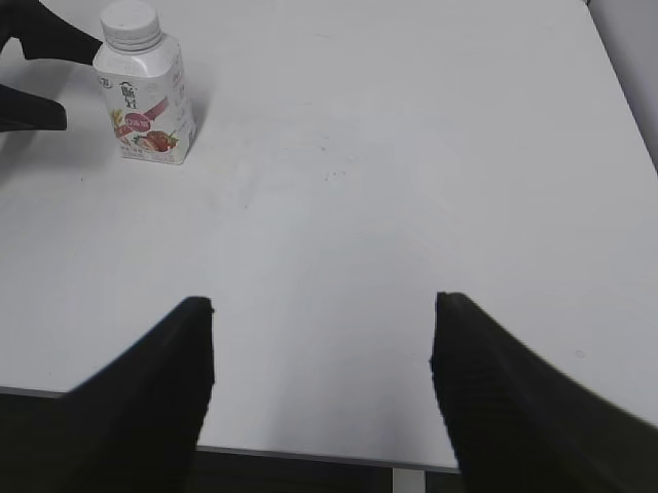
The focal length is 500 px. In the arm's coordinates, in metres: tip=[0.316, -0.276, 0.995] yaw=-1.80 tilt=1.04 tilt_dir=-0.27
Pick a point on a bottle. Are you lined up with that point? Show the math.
Bottle: at (147, 98)
Going straight down, the gripper lands at: (295, 488)
Gap right in the image ≈ -0.121 m
Gap up in the image ≈ 0.259 m
Image right, in the arm's axes = (cos(yaw), sin(yaw)) = (cos(-1.80), sin(-1.80)) = (-0.227, -0.974)
Image up, in the arm's axes = (-sin(yaw), cos(yaw)) = (0.974, -0.227)
Move = gap right × image right + gap up × image up = -0.121 × (-0.227, -0.974) + 0.259 × (0.974, -0.227) = (0.280, 0.059) m
Target = tip + move = (0.316, -0.276) + (0.280, 0.059) = (0.596, -0.217) m
Distance to move = √(0.280² + 0.059²) = 0.286 m
Lined up (within 0.02 m)? 0.286 ≥ 0.02, so no
